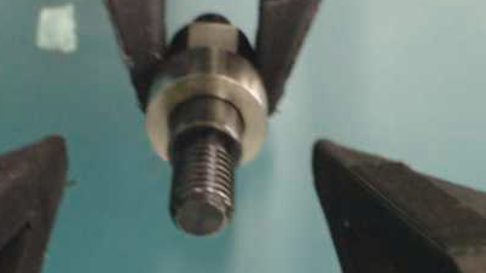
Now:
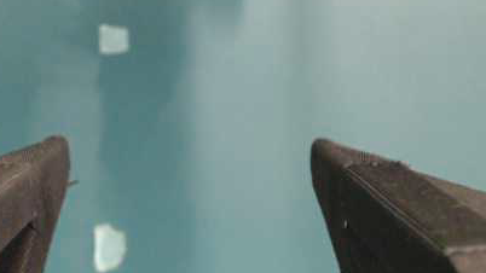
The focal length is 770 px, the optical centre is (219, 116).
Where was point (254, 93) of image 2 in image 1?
out of view
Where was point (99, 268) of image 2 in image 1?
out of view
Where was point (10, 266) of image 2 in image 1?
on the gripper
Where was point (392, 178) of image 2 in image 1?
on the gripper
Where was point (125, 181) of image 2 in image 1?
out of view
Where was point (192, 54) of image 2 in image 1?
out of view
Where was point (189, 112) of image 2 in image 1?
out of view
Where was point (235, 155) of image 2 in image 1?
out of view
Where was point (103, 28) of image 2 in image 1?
out of view
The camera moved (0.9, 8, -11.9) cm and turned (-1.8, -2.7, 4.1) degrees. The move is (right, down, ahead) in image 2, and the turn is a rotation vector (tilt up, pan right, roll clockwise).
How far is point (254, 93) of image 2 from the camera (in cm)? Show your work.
Same point in image 1: out of view, so can't triangulate
Estimated depth: about 32.1 cm
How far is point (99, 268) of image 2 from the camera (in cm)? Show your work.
Same point in image 1: out of view, so can't triangulate
Estimated depth: about 29.0 cm
